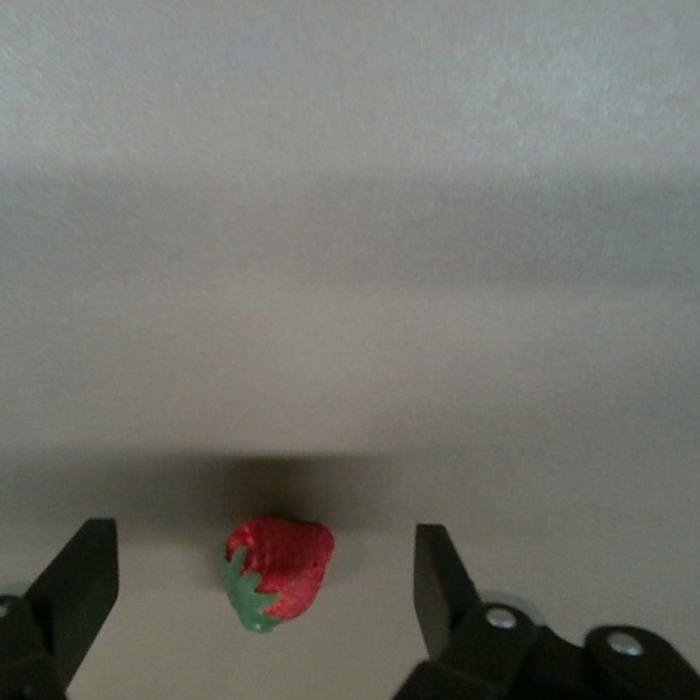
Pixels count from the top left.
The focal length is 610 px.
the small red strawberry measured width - 2.9 cm
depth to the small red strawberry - 17.2 cm
